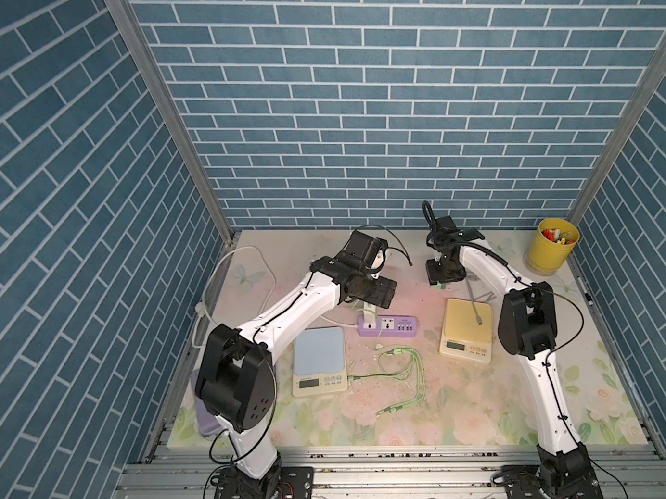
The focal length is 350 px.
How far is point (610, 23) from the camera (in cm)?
78.5
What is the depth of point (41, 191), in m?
0.583
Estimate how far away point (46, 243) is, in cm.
59.1
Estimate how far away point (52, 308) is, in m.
0.602
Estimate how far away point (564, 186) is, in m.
1.129
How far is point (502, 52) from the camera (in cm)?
82.4
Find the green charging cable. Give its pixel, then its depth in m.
(414, 357), 0.932 m
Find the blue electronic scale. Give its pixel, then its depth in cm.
(318, 369), 89.5 cm
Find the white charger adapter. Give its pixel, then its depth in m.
(369, 309), 0.940 m
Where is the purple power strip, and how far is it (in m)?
(386, 325), 0.973 m
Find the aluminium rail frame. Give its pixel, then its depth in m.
(363, 497), 0.743 m
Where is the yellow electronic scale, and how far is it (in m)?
(464, 338), 0.962 m
